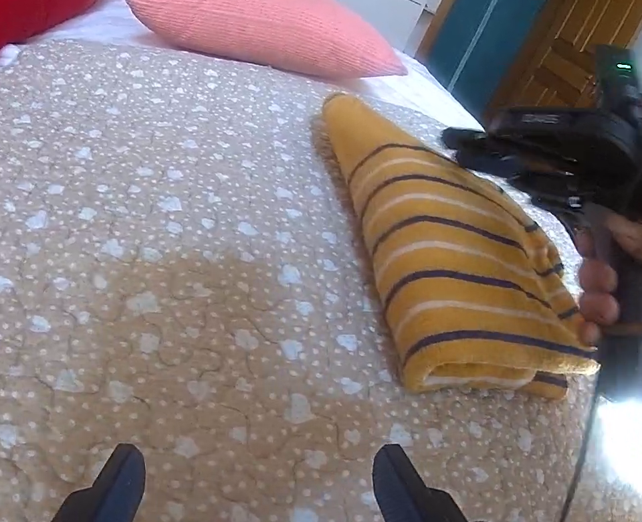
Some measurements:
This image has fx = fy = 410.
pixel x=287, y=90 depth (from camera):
520 millimetres
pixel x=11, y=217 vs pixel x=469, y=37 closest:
pixel x=11, y=217
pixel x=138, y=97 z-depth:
394 millimetres
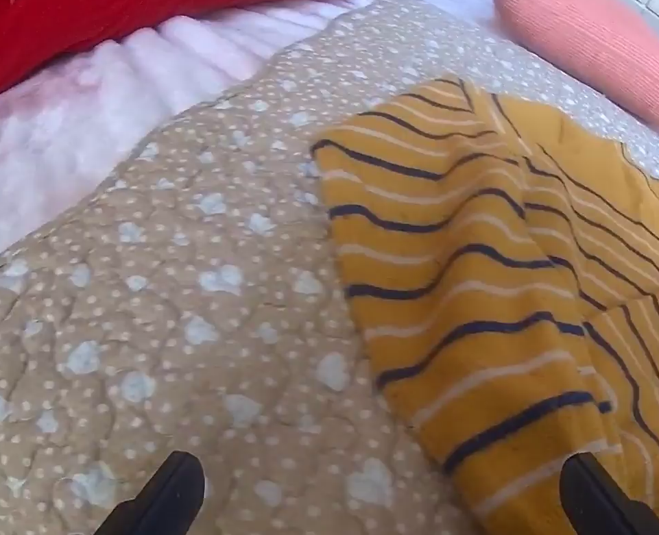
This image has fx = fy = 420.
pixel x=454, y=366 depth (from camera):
149 millimetres
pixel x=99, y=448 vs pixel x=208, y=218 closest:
pixel x=99, y=448
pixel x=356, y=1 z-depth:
460 millimetres
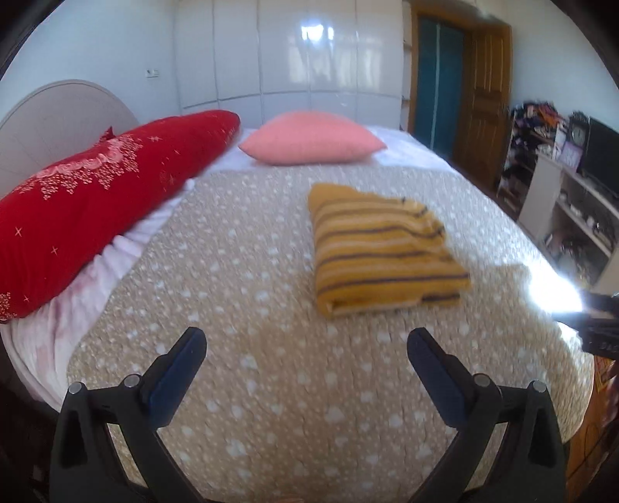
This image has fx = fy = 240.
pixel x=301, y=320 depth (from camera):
270 millimetres
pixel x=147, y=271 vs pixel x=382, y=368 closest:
pixel x=382, y=368
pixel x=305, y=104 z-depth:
1833 millimetres
